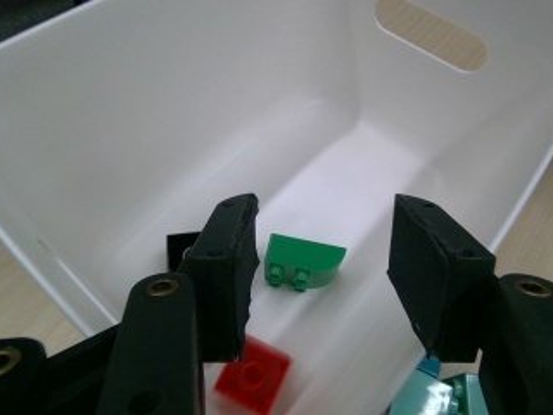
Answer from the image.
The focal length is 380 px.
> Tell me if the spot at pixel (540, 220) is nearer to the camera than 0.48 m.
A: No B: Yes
B: Yes
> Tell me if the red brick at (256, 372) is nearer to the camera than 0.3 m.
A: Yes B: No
A: Yes
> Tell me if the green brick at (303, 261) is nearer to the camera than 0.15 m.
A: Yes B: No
B: No
